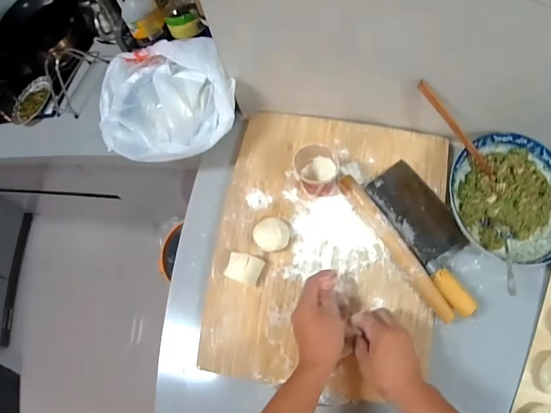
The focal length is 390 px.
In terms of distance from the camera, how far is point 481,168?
57.0 centimetres

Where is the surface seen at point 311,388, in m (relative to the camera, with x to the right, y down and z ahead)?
(0.037, 0.216, 0.431)

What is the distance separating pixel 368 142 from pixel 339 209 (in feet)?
0.45

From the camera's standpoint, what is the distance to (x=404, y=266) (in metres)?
0.55

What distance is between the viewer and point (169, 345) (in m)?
0.61

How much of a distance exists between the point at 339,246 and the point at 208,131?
0.28m

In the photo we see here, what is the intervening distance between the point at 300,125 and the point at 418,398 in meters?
0.49

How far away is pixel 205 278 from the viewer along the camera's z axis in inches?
25.00

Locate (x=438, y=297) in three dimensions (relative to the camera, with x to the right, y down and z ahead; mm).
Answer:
(238, 133, 526)

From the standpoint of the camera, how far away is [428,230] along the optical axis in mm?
574

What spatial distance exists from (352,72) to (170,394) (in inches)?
25.15

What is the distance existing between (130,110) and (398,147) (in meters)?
0.51

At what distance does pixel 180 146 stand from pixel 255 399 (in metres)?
0.41

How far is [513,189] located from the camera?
56.9 cm

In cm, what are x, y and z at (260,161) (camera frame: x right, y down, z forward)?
(-2.8, -7.9, 67.9)

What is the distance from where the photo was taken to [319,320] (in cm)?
48.5

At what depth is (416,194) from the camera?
1.974 feet

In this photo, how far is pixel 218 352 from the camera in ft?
1.91
